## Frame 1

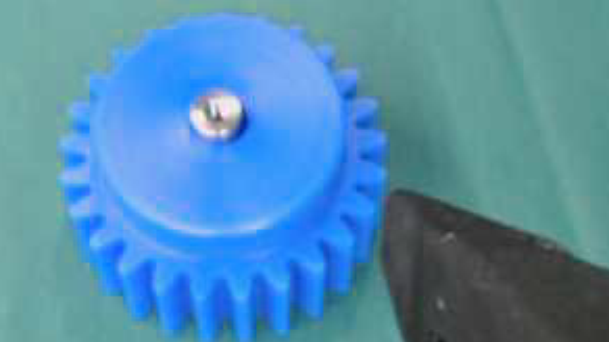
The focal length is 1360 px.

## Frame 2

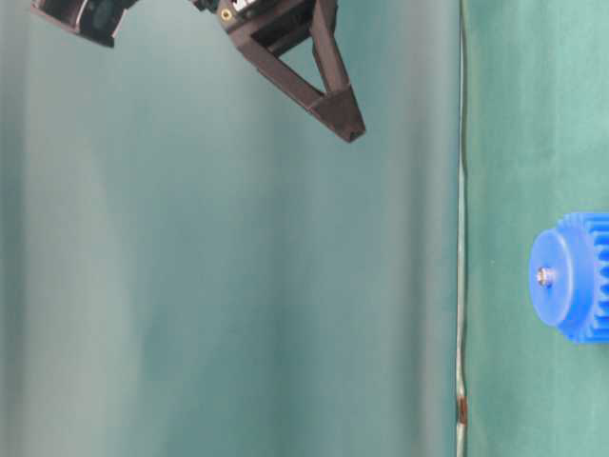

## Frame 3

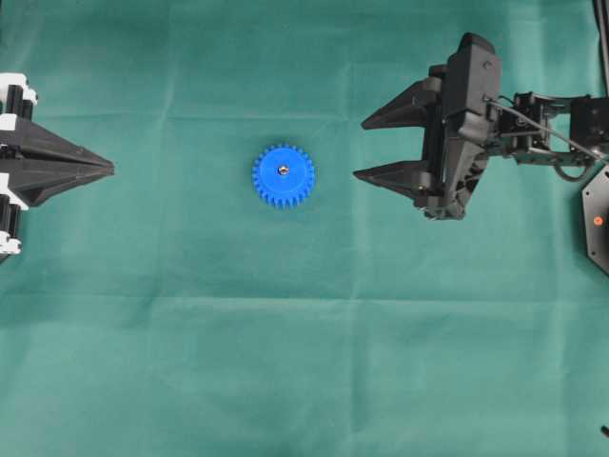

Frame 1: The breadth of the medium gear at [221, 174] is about 7.8 centimetres.
